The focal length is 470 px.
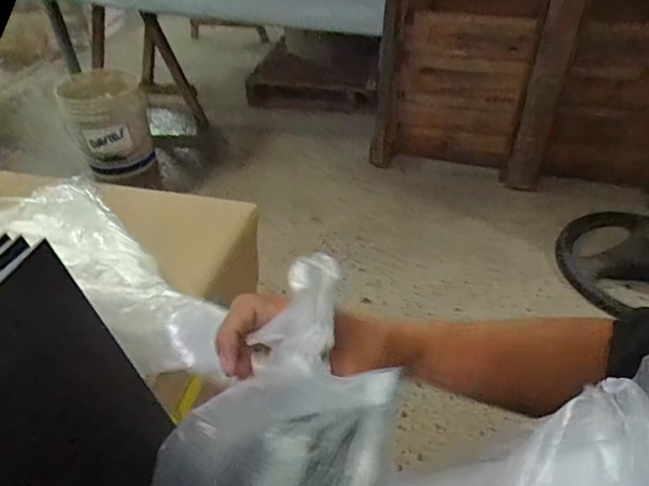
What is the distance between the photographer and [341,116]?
1.97m

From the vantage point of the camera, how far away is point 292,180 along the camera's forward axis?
1.75 m

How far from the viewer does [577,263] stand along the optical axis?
54.38 inches

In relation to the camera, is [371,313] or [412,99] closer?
[371,313]

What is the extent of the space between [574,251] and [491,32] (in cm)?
72.0

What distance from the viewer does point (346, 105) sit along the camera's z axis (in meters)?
2.14

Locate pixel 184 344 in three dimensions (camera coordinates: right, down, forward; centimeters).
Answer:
(-9.0, 6.6, 30.7)

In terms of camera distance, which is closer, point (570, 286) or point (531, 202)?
point (570, 286)

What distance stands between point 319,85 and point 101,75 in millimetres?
872

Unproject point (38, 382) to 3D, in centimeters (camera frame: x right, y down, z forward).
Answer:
(-20.5, 10.0, 34.0)

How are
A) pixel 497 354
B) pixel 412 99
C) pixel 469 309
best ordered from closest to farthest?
pixel 497 354
pixel 469 309
pixel 412 99

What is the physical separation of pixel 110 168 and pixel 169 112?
0.45 meters

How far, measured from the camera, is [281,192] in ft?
5.78

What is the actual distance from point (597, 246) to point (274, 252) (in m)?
0.96

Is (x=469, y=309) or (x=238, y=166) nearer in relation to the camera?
(x=469, y=309)

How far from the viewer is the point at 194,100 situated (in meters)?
2.11

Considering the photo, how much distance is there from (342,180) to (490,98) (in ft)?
1.99

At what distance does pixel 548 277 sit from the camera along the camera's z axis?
1348mm

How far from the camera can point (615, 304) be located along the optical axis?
51.20 inches

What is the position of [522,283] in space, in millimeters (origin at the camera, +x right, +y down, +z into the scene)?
(562, 115, 1345)

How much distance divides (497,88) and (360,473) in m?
1.75

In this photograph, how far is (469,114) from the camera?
173.8 centimetres

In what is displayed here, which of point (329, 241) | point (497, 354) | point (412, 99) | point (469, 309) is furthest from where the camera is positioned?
point (412, 99)
